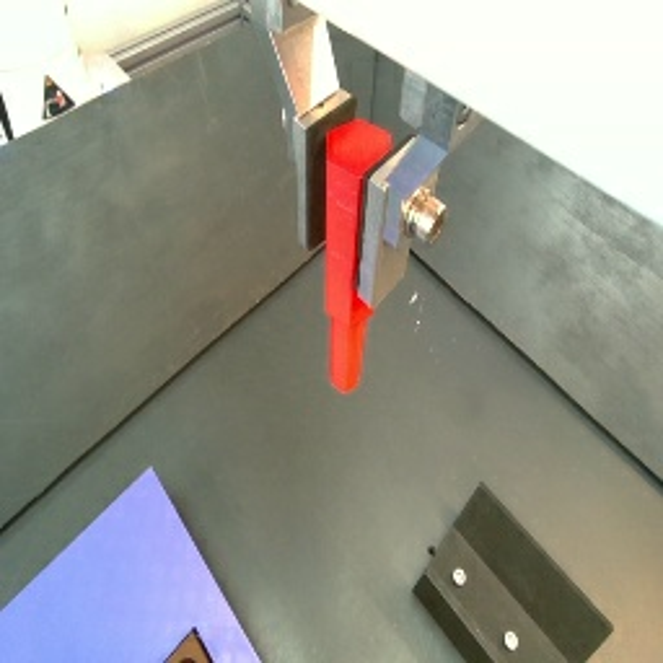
additional distance the spot at (x=185, y=278) beyond the spot at (x=301, y=555) (centimeters): 7
d(the spot at (x=185, y=278), the spot at (x=265, y=506)) (centimeters): 19
the spot at (x=495, y=413) depth (from camera) (centimeters): 42
the spot at (x=265, y=506) camera depth (centimeters): 37
distance from the spot at (x=55, y=420) to the spot at (x=107, y=369) (centimeters): 5
the spot at (x=107, y=369) z distance from camera (centimeters): 39
line length the spot at (x=301, y=555) to the spot at (x=495, y=413) (centimeters): 23
